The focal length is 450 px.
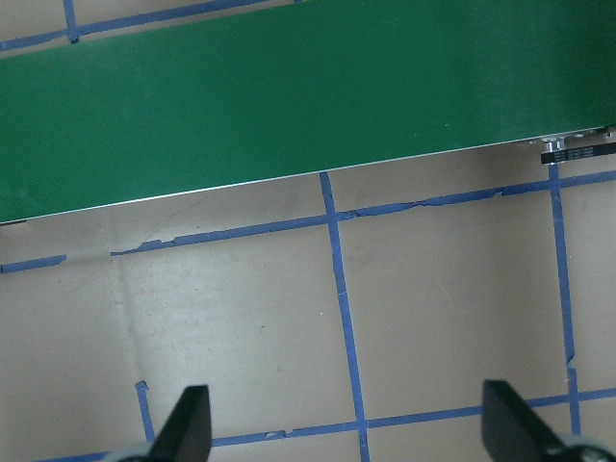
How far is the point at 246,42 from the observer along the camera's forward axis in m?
0.400

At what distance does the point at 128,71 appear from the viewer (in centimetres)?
40.7

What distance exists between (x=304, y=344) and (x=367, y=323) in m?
0.075

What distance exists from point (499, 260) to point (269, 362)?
0.926 feet

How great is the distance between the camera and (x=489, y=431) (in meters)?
0.139

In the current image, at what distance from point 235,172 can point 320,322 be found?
0.199 m

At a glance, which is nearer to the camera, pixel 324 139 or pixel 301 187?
pixel 324 139

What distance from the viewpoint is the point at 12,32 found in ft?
1.569

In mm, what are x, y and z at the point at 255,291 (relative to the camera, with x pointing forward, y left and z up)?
(503, 64, -69)

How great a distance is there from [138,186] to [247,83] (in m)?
0.141

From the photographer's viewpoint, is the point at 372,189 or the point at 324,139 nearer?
the point at 324,139

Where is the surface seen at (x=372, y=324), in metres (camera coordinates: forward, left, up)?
(0.502, -0.069, -0.107)

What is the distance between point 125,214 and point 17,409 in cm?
27.6

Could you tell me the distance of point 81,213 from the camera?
49.9 centimetres

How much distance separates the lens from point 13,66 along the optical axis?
0.412m

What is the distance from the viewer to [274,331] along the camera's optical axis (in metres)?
0.508

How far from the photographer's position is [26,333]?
20.42 inches

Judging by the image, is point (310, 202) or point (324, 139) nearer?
point (324, 139)

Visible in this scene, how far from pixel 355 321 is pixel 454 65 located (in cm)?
28.3

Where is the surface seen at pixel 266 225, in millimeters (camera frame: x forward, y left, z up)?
(493, 51, 5)

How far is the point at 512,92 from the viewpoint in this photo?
40.1 centimetres
